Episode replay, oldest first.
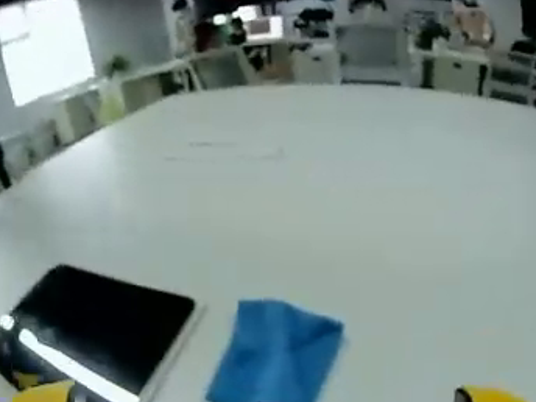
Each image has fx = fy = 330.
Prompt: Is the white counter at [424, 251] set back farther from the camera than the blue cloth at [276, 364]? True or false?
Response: true

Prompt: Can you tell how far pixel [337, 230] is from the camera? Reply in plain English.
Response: In this image, the depth of pixel [337, 230] is roughly 0.361 metres.

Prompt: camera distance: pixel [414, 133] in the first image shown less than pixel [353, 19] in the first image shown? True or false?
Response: true

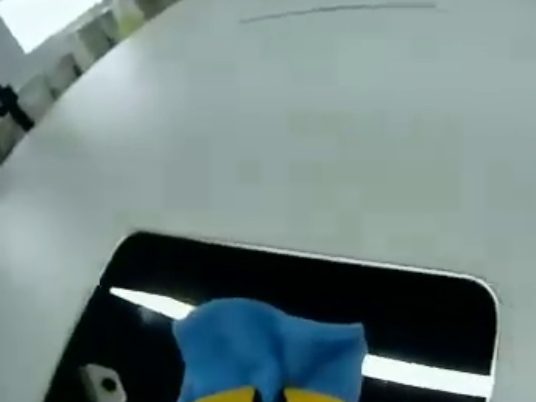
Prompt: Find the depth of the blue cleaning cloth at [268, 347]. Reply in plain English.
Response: The camera is separated from the blue cleaning cloth at [268, 347] by 0.108 metres.

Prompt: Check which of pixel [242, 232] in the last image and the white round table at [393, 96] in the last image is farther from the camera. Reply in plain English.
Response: Of pixel [242, 232] in the last image and the white round table at [393, 96] in the last image, the one with the larger depth is the white round table at [393, 96] in the last image.

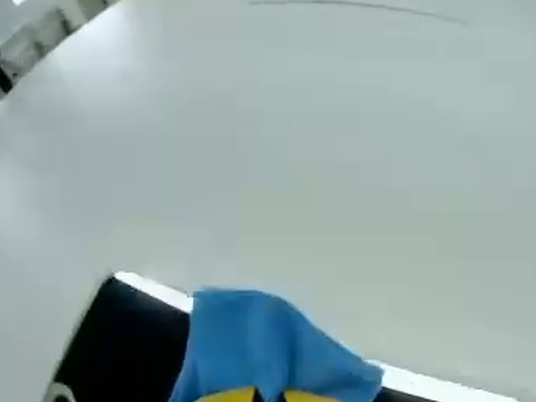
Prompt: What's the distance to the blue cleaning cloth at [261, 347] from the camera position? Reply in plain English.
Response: Along the camera's viewing axis, the blue cleaning cloth at [261, 347] is 0.109 metres out.

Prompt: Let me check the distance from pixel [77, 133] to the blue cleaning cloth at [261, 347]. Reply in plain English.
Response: The direct distance between pixel [77, 133] and the blue cleaning cloth at [261, 347] works out to 0.284 metres.

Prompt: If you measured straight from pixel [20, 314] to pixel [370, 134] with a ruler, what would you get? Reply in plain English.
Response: The real-world distance between pixel [20, 314] and pixel [370, 134] is approximately 0.266 metres.

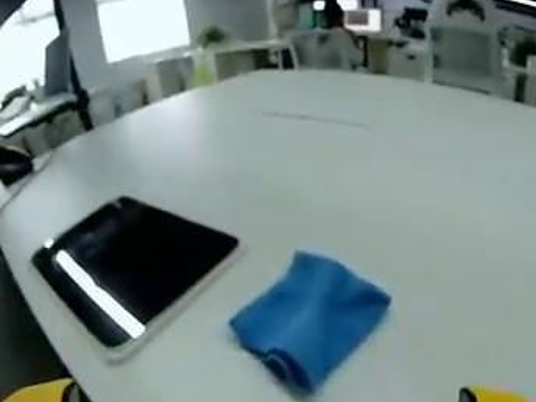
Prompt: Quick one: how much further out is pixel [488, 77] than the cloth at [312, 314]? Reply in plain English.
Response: The distance from the camera to pixel [488, 77] exceeds that to the cloth at [312, 314] by 1.416 metres.

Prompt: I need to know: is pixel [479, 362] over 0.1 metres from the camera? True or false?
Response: true

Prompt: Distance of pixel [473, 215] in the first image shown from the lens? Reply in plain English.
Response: Along the camera's viewing axis, pixel [473, 215] in the first image shown is 0.356 metres out.

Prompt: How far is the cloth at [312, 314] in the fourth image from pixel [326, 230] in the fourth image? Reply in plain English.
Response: A straight line from the cloth at [312, 314] in the fourth image to pixel [326, 230] in the fourth image would be 0.119 metres long.

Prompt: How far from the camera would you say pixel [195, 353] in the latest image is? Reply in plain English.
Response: The distance from the camera to pixel [195, 353] in the latest image is 0.205 metres.

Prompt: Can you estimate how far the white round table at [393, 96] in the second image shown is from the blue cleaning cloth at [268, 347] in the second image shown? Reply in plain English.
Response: A straight line from the blue cleaning cloth at [268, 347] in the second image shown to the white round table at [393, 96] in the second image shown would be 0.206 metres long.

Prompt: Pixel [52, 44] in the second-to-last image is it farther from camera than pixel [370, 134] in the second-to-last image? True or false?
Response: true

